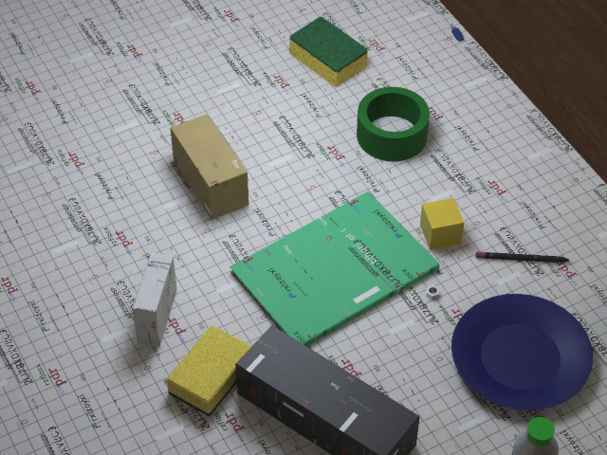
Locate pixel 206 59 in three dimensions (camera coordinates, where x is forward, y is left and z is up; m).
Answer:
(2.134, 0.146, 0.253)

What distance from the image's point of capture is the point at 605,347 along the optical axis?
1800 mm

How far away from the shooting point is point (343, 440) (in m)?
1.654

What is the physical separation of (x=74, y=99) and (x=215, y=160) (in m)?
0.294

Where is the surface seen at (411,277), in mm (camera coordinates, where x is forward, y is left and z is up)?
(1856, -141, -65)

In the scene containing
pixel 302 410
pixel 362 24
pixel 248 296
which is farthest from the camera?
pixel 362 24

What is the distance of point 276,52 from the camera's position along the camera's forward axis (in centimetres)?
214.4

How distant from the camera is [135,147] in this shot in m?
2.019

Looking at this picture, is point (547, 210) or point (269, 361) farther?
point (547, 210)

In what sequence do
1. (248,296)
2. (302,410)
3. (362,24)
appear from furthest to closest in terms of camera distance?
(362,24), (248,296), (302,410)

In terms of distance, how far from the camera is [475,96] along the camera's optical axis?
6.843 ft

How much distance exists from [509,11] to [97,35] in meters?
1.259

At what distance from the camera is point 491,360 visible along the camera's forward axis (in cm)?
178.2

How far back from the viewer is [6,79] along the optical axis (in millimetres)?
2106

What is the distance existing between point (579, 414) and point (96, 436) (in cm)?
58.8

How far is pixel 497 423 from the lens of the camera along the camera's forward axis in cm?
172.8

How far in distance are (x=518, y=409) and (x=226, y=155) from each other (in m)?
0.521

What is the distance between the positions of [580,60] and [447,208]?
1.270 meters

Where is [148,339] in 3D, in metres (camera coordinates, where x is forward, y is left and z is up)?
(1.791, 0.196, -0.142)

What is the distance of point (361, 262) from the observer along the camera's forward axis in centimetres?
187.2

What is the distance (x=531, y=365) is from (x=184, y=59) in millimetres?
724

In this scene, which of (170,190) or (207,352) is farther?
(170,190)
